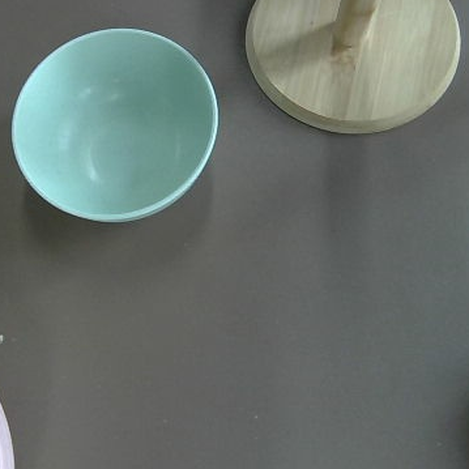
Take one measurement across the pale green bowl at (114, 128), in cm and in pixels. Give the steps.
Physical size ≈ 13.3 cm
Edges: (21, 93), (208, 155)
Size in the image = √((208 − 21)² + (155 − 93)²) = 197 px
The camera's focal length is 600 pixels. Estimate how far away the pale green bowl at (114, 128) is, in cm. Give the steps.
Depth = focal length × physical size / size in the image = 600 × 13.3 / 197 = 40.5 cm
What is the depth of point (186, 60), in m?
0.397
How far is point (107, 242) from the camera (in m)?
0.420
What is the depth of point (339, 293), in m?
0.388
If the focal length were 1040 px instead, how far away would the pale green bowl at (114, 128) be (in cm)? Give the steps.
Depth = focal length × physical size / size in the image = 1040 × 13.3 / 197 = 70.2 cm
